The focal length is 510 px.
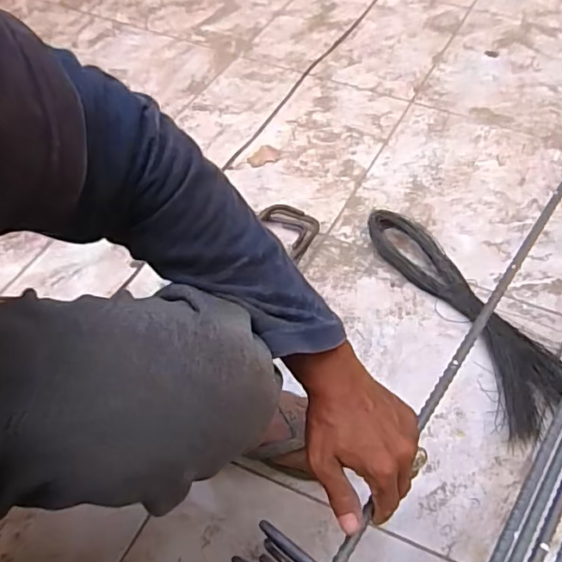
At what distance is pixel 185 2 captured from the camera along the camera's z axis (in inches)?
55.81

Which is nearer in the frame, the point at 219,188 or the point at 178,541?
the point at 219,188

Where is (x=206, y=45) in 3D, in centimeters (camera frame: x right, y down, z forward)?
(-15.2, -50.8, 128.7)

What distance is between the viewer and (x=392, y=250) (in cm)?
82.2

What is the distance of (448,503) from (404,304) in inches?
12.03

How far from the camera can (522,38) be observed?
1.223 metres

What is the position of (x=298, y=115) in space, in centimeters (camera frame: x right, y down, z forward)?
(4.3, -31.3, 108.8)

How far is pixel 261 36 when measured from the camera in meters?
1.301

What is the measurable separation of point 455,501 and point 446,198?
537 mm

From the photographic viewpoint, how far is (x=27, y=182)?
10.07 inches

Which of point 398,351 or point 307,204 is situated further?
point 307,204

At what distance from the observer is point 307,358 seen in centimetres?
37.7

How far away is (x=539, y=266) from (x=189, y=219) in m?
0.641

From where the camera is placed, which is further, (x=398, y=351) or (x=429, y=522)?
(x=398, y=351)

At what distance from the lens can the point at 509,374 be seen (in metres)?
0.656

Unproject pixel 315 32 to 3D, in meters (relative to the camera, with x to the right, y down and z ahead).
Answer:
(0.091, -0.549, 1.285)

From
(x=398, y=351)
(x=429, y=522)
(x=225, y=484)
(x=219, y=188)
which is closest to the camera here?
(x=219, y=188)

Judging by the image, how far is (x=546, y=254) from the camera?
0.807m

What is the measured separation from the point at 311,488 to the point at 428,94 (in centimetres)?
85.3

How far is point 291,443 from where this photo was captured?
58.8cm

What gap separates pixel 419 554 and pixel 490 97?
918mm

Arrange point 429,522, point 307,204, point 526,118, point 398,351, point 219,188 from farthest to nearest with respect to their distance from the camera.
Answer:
1. point 526,118
2. point 307,204
3. point 398,351
4. point 429,522
5. point 219,188

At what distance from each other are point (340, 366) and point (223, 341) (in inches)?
5.73
